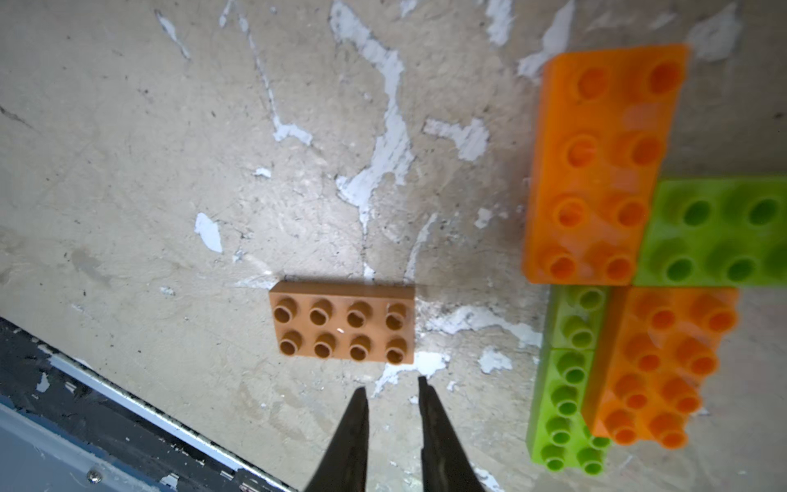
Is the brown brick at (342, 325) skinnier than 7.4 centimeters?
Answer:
yes
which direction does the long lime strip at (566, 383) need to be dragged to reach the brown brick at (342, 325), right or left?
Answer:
left
